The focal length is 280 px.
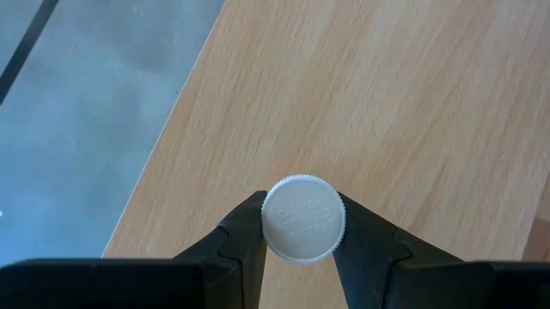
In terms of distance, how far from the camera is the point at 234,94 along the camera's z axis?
6.07 inches

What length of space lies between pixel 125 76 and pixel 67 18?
0.348 metres

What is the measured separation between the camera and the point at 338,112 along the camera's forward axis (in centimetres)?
14.8

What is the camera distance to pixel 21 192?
1.009m

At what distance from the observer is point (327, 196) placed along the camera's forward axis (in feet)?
0.269

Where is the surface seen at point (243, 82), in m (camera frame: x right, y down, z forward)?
(-0.018, -0.041, 0.155)

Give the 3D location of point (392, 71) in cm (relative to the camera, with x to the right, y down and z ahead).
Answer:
(6.2, -4.6, 14.9)

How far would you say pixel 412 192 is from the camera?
0.141m

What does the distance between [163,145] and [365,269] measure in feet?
0.407

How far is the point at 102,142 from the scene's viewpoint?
101.7 centimetres

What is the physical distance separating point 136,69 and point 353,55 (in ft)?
3.583

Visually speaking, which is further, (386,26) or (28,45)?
(28,45)

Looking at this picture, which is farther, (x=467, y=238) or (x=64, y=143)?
(x=64, y=143)

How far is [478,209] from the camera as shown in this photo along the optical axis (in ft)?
0.451

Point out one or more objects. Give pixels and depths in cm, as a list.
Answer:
- shelf (361, 103): 14.8 cm
- bottle cap (302, 217): 8.2 cm

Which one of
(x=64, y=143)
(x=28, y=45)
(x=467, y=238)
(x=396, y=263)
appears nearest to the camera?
(x=396, y=263)

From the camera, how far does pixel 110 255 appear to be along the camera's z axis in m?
0.149

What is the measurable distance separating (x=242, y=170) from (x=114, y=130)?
1.054 meters
